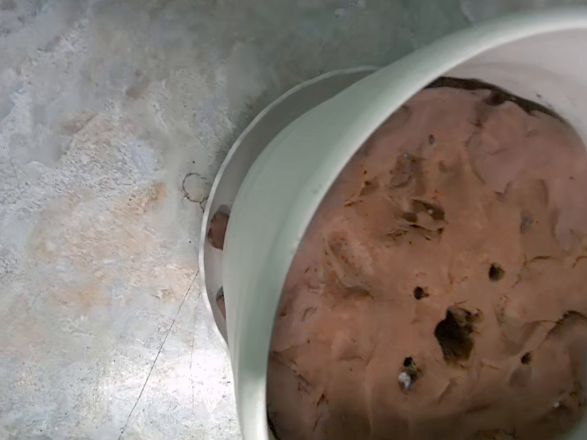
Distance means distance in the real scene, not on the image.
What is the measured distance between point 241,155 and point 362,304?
0.446ft

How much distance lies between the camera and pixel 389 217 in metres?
0.172

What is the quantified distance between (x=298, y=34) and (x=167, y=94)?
0.295ft

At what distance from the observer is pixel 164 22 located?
251mm

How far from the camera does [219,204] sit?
271mm

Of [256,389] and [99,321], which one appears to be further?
[99,321]

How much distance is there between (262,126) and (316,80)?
45mm

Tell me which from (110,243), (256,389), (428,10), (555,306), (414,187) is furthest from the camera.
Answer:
(428,10)

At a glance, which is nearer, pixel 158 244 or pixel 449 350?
pixel 449 350

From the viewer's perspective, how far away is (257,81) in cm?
26.8

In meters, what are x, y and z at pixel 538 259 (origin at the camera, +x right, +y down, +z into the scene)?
(0.105, 0.016, 0.188)

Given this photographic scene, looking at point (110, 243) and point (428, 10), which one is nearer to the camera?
point (110, 243)

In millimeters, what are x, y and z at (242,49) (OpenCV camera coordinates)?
(-33, -99, 263)

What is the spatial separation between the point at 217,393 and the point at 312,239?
17.3 centimetres

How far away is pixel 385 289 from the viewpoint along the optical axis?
0.570ft

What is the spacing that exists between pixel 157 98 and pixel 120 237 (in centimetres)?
8.5

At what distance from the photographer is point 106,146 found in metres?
0.253

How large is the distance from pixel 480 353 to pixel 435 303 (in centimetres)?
3.2

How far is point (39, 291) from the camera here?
0.255m

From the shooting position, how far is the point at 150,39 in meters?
0.251

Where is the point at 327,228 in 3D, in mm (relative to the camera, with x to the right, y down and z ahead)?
(13, 3, 167)

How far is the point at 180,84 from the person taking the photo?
25.8cm

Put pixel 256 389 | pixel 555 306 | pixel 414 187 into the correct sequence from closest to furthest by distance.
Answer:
pixel 256 389 < pixel 414 187 < pixel 555 306
